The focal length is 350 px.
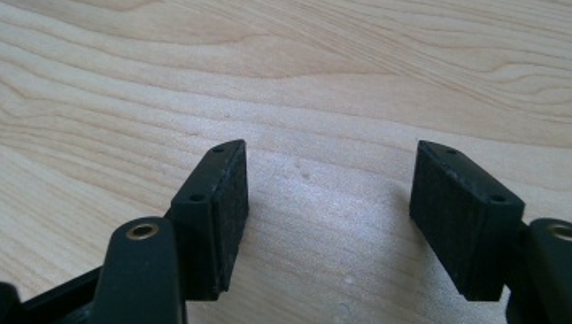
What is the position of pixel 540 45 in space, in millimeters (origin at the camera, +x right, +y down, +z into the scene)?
(107, -49, 140)

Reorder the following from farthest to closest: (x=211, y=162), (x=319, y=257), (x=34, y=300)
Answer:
(x=319, y=257), (x=211, y=162), (x=34, y=300)

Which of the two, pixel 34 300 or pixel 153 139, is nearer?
pixel 34 300

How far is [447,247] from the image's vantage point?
0.08 metres

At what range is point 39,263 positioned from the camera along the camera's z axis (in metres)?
0.11

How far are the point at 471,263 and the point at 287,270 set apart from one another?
0.174 feet

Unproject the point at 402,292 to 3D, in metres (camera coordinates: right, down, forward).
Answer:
(0.034, 0.038, 0.102)

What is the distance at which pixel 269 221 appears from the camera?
4.46 inches

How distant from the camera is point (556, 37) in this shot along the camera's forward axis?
0.14 m

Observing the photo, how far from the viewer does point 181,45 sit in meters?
0.15

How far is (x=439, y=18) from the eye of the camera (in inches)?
5.90

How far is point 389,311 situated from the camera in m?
0.10

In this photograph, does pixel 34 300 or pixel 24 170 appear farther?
pixel 24 170

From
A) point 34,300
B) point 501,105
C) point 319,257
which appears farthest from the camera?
point 501,105

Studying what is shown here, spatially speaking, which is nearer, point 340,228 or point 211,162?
point 211,162

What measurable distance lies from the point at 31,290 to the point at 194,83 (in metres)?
0.09

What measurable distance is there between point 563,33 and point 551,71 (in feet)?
0.08

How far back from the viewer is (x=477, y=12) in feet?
0.49

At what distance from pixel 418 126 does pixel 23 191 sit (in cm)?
13.9

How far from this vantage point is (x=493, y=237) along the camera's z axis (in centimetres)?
6.8

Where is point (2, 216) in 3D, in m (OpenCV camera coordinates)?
(-0.092, 0.018, 0.118)

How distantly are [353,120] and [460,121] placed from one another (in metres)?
0.04

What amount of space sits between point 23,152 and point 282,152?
9.3 cm
